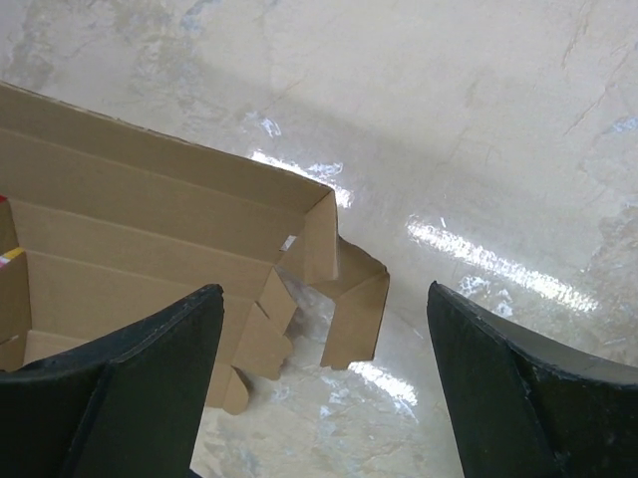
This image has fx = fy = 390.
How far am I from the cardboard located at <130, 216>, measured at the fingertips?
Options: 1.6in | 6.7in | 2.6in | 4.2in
6.7in
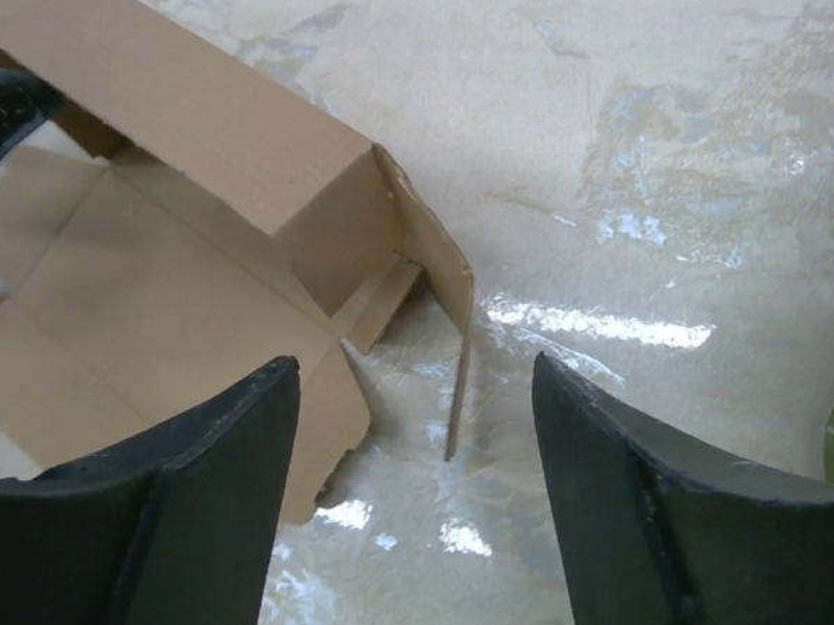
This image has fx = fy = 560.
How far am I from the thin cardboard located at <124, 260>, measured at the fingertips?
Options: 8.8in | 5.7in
8.8in
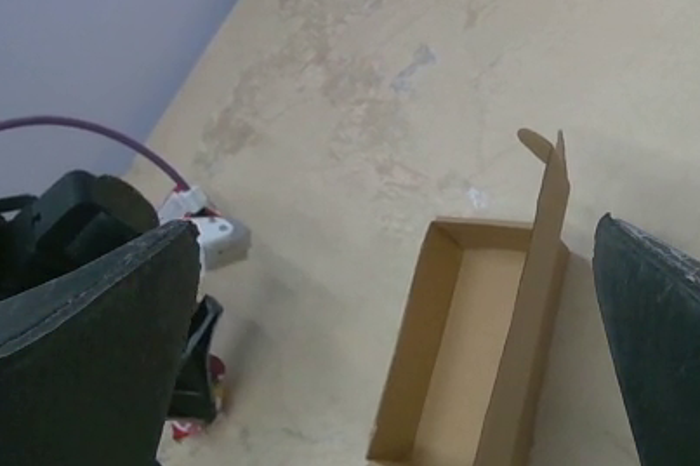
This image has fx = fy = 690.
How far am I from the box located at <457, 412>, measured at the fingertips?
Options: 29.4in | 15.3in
15.3in
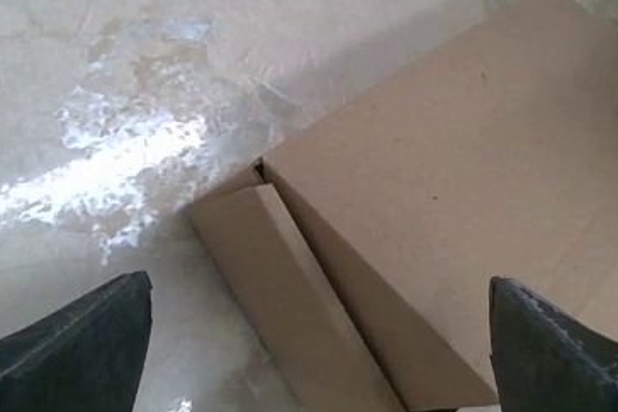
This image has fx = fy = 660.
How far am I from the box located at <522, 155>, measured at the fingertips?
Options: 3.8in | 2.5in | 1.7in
3.8in
